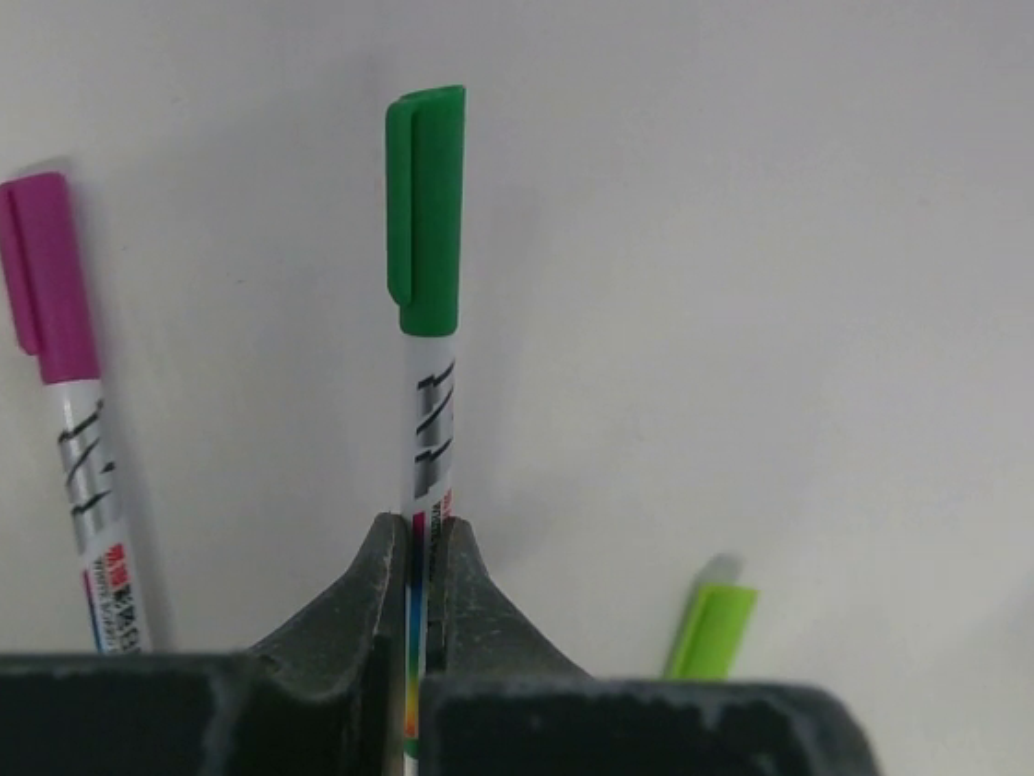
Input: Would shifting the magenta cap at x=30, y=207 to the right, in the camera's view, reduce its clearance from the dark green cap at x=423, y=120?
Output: yes
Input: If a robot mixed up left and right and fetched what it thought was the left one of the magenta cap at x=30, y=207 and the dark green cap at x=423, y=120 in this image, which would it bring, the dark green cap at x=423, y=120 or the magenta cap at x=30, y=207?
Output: the dark green cap
